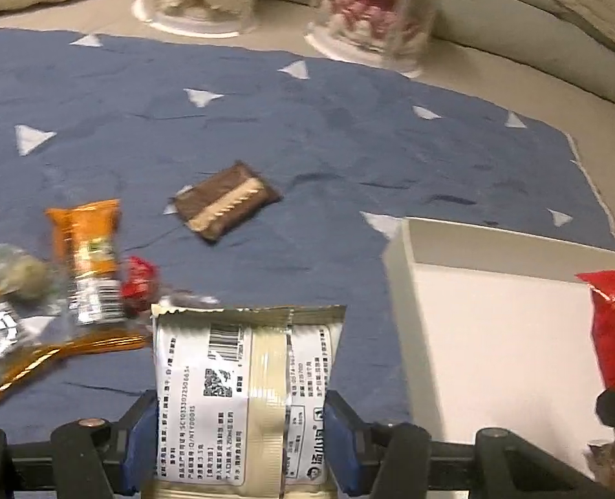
Question: Would you say the surface at column 569, row 44 lies more than 63 inches from where the camera is? True or false?
Answer: false

Question: If I'm looking through this camera, how far away is the surface at column 187, row 463?
Answer: 4.9 inches

Question: Work out how far the surface at column 39, row 434 is from the camera's viewpoint.
Answer: 9.5 inches

Question: If I'm looking through this camera, how far away is the surface at column 244, row 34?
Answer: 27.0 inches

Question: Measure the surface at column 322, row 167 to the surface at column 39, row 434, straight line.
Answer: 13.6 inches

